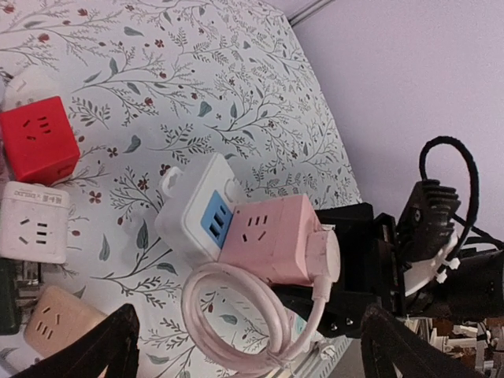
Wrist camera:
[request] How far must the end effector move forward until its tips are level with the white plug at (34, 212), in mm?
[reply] 68mm
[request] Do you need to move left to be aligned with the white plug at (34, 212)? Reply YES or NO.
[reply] YES
